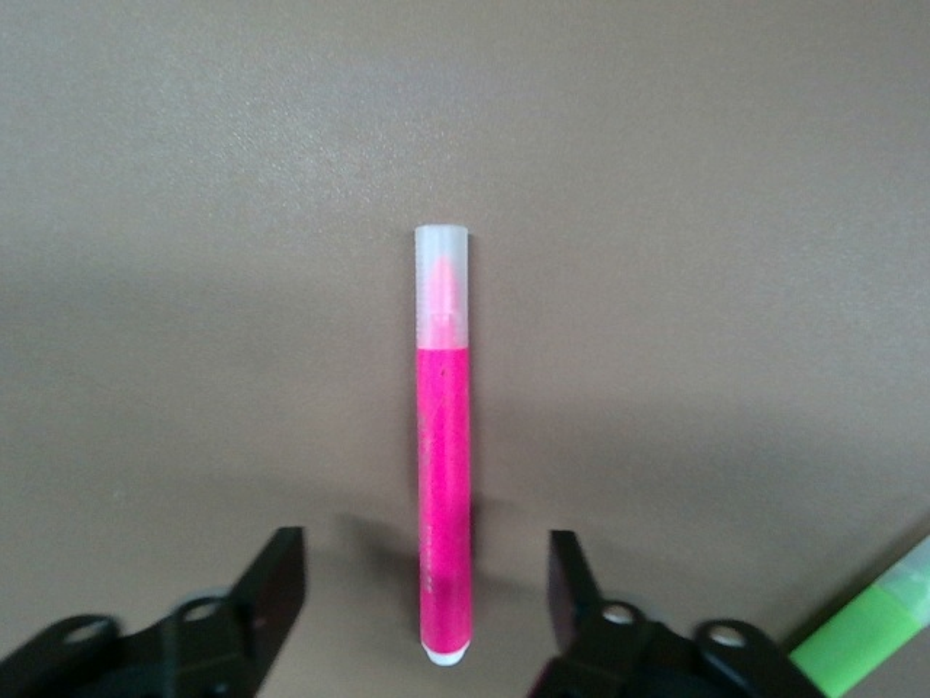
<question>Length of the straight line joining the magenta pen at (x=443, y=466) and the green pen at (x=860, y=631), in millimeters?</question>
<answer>132 mm</answer>
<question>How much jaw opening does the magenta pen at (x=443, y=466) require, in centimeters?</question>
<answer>1.6 cm</answer>
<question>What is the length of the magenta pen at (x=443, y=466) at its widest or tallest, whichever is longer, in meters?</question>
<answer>0.131 m</answer>
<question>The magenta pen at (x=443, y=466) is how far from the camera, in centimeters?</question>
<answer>16.6 cm</answer>
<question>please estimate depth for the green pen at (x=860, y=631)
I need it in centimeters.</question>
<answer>16.4 cm</answer>
